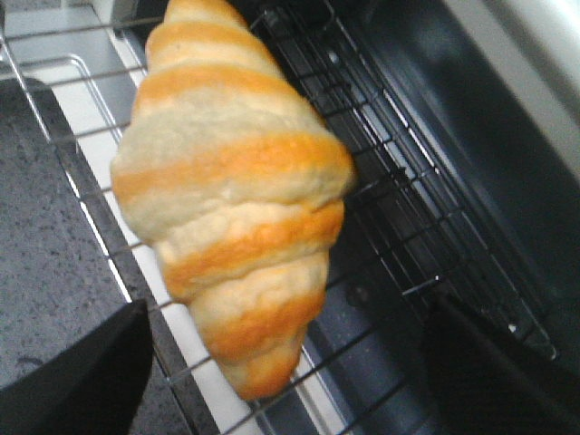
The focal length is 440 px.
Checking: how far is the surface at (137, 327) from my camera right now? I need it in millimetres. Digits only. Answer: 98
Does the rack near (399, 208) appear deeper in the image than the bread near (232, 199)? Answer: yes
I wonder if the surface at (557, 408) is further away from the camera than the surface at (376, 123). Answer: no
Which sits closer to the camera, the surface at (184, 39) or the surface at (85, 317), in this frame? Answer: surface at (184, 39)
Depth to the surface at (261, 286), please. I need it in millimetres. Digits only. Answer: 129
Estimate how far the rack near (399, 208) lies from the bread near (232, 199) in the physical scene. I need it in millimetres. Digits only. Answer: 169
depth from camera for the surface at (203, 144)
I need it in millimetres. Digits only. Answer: 126
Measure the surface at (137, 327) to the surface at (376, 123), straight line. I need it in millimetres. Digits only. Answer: 223
